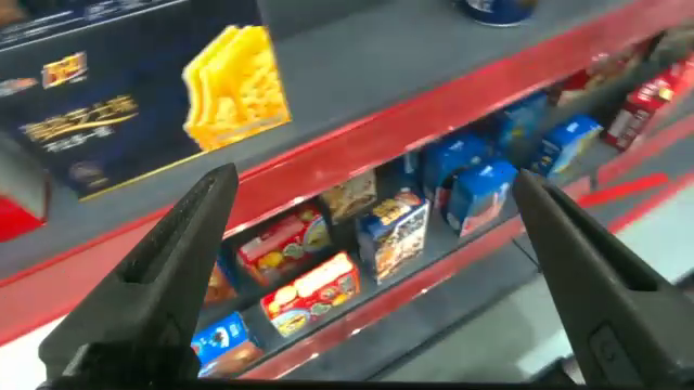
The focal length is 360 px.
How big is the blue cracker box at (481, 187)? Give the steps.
Actual size ≈ 14.7 cm
Edges: (461, 236), (493, 160)
Size in pixels = √((493 − 461)² + (236 − 160)²) = 82 px
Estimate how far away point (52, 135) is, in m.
0.20
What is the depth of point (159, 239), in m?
0.09
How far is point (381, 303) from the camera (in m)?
0.62
